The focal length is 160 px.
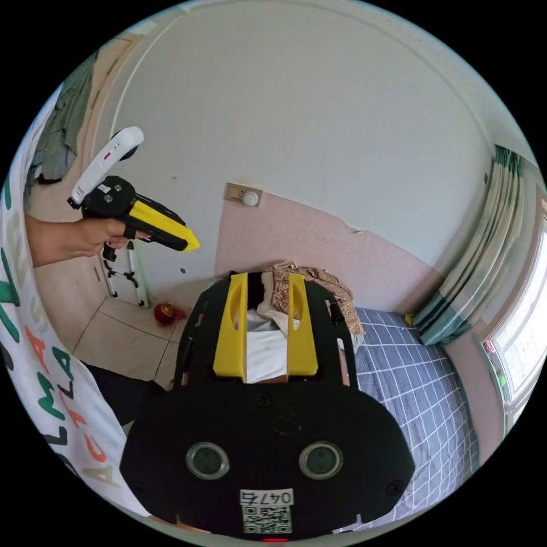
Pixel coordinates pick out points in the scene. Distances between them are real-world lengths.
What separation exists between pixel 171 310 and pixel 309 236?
128.5cm

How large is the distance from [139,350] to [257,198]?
1467 millimetres

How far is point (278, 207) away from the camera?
2.663 feet

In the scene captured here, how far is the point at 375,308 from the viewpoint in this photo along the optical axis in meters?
1.287

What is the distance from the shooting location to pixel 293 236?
0.909 m

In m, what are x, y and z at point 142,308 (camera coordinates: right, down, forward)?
(-1.307, 0.320, 1.242)

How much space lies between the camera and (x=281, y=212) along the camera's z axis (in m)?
0.825

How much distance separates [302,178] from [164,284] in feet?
4.240

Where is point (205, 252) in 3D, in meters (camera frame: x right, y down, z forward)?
(-0.450, -0.153, 0.988)

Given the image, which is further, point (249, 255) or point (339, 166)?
point (249, 255)

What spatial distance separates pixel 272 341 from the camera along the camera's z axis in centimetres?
56.0

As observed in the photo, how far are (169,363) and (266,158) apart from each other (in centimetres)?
153.3

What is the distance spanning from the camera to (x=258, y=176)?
71.4 centimetres

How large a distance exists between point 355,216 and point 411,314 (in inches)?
55.61

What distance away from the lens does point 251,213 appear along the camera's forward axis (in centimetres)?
83.2

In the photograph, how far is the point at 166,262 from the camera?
1.029 m

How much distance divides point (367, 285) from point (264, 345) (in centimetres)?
97.8

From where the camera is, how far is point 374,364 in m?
0.802

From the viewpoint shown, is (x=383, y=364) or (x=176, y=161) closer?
(x=176, y=161)

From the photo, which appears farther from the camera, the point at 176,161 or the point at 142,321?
the point at 142,321

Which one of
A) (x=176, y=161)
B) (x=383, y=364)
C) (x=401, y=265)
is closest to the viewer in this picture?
(x=176, y=161)

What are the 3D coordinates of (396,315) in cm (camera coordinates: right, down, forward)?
(118.4, 38.6, 126.2)

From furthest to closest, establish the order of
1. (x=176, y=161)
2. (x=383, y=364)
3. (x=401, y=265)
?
(x=401, y=265) > (x=383, y=364) > (x=176, y=161)
